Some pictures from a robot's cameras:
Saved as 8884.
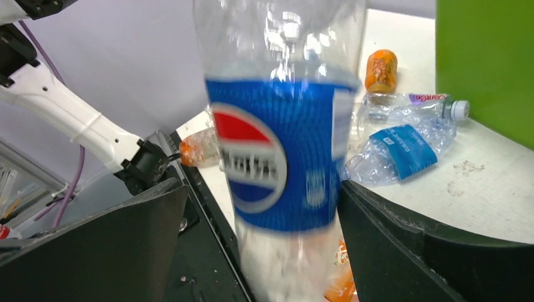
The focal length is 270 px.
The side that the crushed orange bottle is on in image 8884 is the right.
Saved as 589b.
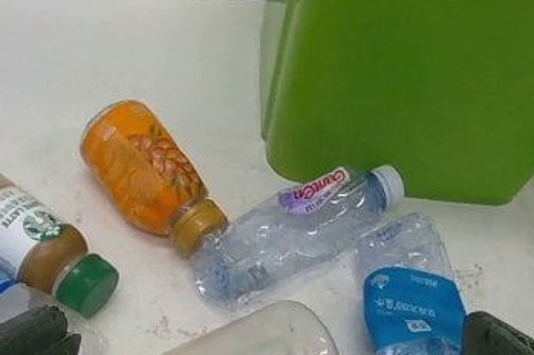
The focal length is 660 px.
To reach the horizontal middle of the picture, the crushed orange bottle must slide right.
